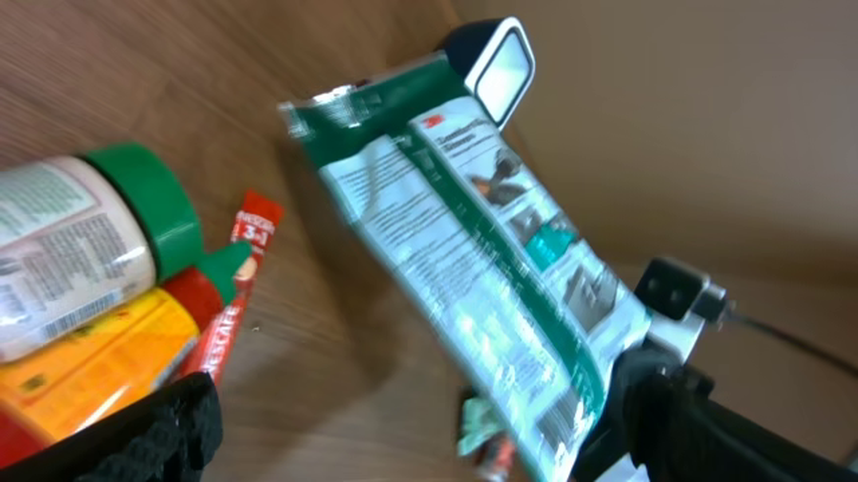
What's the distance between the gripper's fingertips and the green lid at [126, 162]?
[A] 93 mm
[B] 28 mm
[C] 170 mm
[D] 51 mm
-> [C] 170 mm
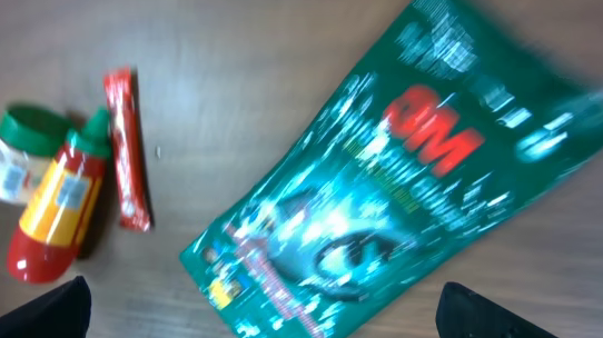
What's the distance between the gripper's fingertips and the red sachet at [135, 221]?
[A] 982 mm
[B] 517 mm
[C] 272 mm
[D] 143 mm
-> [C] 272 mm
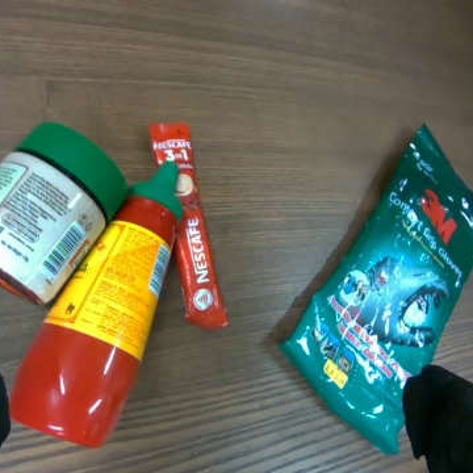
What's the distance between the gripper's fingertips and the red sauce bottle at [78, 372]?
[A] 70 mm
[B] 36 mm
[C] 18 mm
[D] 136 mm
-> [D] 136 mm
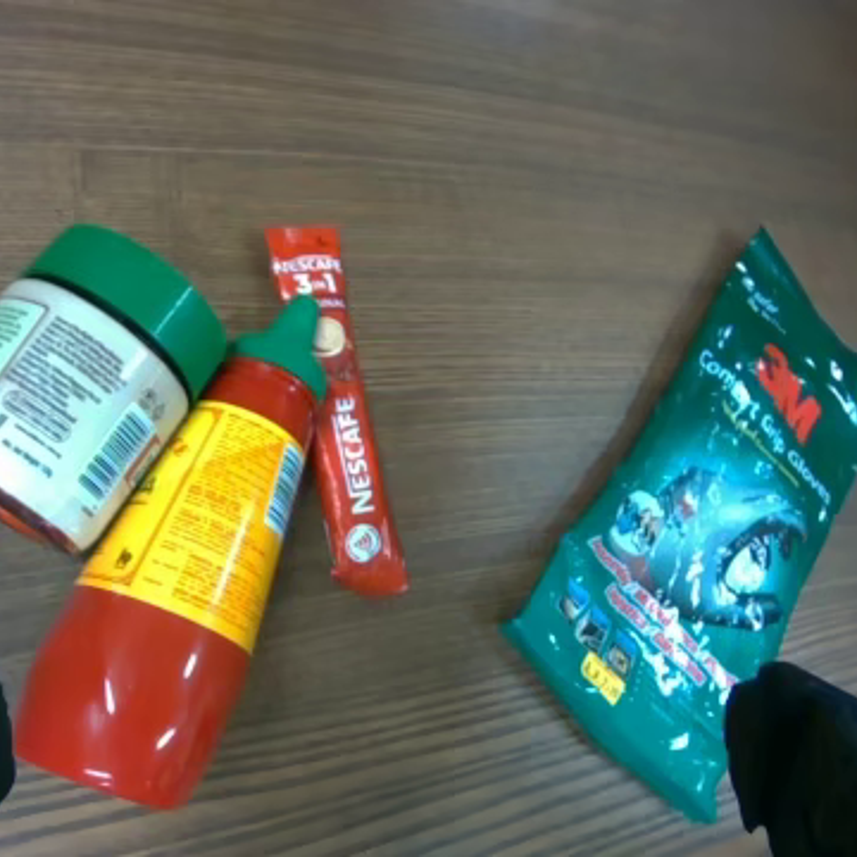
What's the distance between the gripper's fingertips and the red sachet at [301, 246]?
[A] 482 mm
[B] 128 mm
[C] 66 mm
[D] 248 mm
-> [D] 248 mm
